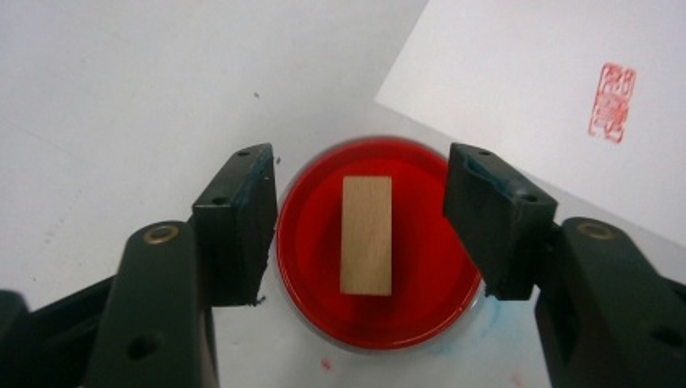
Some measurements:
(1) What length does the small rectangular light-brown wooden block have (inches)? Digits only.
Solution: 1.4
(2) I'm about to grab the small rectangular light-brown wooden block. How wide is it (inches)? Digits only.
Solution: 0.6
